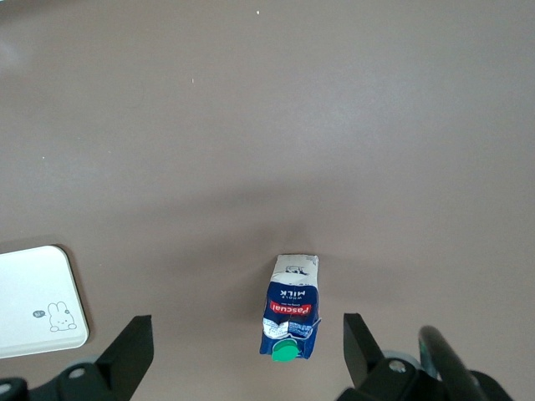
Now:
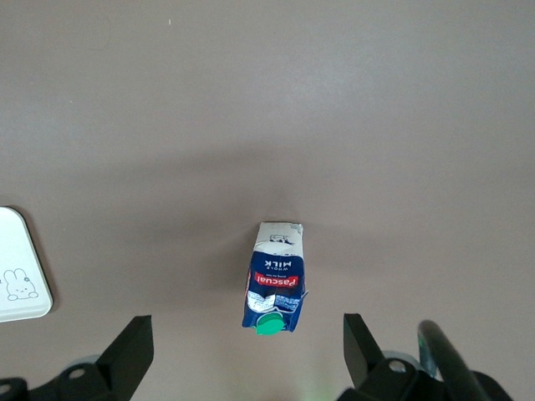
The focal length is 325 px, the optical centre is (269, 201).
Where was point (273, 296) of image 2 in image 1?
[287, 323]
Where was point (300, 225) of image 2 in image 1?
[315, 257]
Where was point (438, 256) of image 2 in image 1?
[456, 284]
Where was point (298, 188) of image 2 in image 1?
[312, 221]
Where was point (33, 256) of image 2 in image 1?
[73, 290]
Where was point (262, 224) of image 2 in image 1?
[280, 256]
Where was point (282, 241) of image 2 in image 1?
[298, 271]
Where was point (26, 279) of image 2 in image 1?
[66, 311]
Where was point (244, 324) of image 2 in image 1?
[261, 351]
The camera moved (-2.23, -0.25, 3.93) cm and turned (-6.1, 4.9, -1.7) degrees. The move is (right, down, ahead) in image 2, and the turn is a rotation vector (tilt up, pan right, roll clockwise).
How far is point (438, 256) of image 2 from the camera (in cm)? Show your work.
Same point in image 1: (456, 284)
Lens distortion: small
Without the rotation = (456, 284) rotated by (6.1, -4.9, 1.7) degrees = (415, 250)
Disparity in x = 415 − 438 = -23 px
Pixels from centre = 415 − 269 = 146 px
Depth = (focal length × move right − pixels from centre × move ahead) / disparity = (325 × (-2.23) − 146 × 3.93) / (-23) = (-724.75 − 573.78) / (-23) = -1298.53 / (-23) = 56.5 cm
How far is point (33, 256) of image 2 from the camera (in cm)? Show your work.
Same point in image 1: (73, 290)
Lens distortion: small
Without the rotation = (73, 290) rotated by (6.1, -4.9, 1.7) degrees = (36, 251)
Disparity in y = 251 − 256 = -5 px, too small to triangulate
Depth ≈ 58.2 cm
